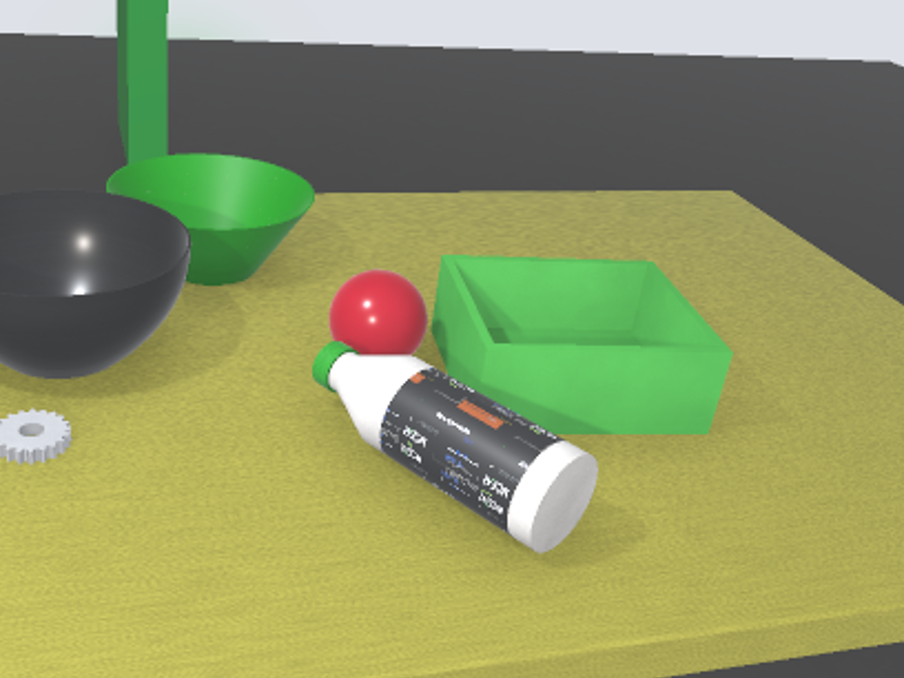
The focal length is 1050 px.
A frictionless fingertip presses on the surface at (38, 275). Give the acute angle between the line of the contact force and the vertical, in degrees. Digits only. 53
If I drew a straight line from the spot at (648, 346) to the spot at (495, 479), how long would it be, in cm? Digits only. 16
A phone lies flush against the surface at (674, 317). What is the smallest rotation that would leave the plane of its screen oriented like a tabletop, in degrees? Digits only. 89
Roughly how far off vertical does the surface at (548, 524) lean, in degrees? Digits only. 0
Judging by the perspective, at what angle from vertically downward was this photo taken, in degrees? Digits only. 62
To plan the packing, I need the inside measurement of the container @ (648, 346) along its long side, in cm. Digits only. 15
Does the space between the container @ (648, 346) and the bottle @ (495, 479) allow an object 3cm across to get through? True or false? False
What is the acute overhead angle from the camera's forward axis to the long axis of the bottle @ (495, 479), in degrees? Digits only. 54
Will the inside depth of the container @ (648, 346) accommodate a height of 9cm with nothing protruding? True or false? False
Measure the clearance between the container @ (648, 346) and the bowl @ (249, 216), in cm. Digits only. 11
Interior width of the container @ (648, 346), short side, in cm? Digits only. 12
